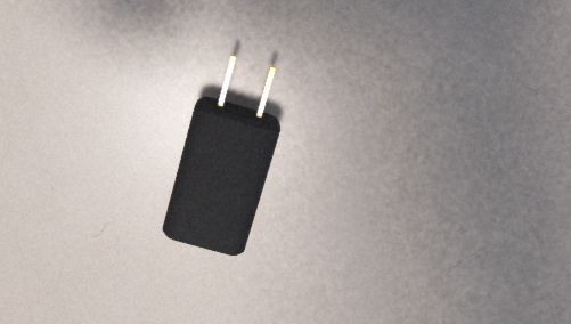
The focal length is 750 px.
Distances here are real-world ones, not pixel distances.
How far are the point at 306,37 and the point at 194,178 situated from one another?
0.059 meters

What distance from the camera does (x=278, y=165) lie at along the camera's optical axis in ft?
0.844

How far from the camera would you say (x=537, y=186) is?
262 mm

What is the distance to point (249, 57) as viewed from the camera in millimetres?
248

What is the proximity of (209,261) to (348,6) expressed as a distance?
9.9cm

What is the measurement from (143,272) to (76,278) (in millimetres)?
24

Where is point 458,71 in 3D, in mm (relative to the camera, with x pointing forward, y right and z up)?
(251, 57, 30)

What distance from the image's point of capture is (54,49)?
245 millimetres

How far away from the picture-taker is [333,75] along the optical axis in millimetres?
250

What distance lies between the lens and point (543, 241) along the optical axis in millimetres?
267

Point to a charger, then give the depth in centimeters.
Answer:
(221, 172), 23.5 centimeters

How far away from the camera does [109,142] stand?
0.832 ft

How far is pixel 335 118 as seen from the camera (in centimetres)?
25.4

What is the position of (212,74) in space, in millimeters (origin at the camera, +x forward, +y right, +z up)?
(249, -24, 29)
